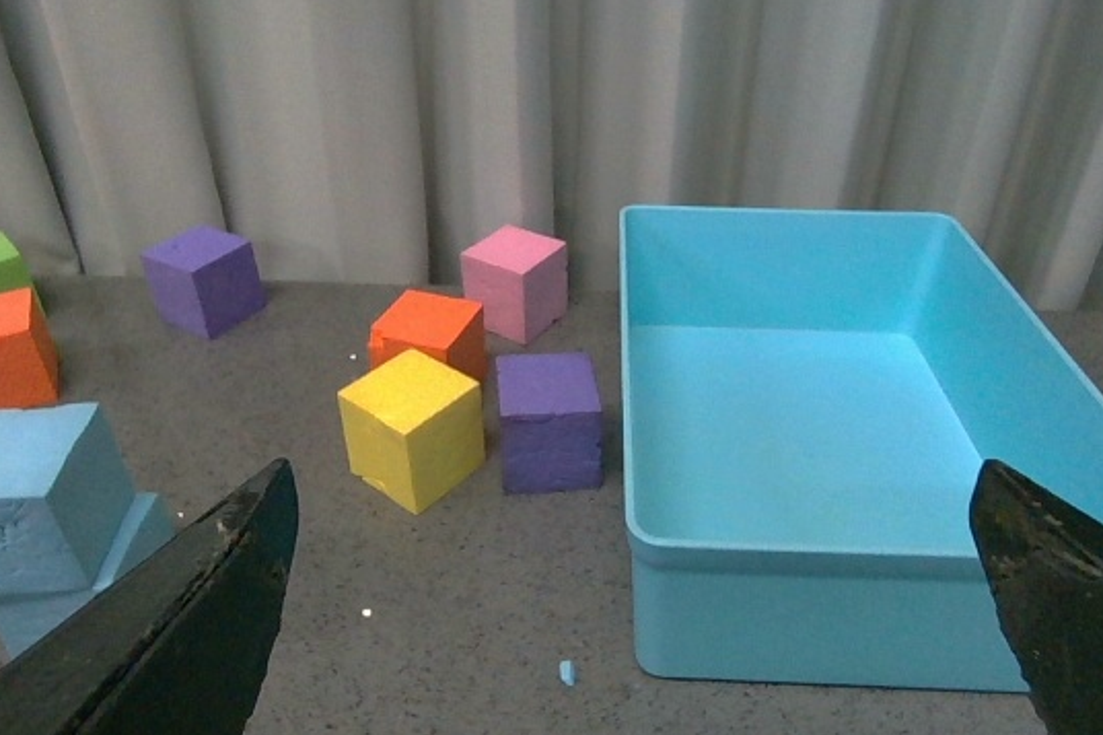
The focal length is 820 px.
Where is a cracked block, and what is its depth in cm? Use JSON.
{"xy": [17, 505], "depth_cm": 32.2}
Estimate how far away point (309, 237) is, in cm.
70.5
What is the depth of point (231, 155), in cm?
68.0
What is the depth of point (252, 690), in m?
0.088
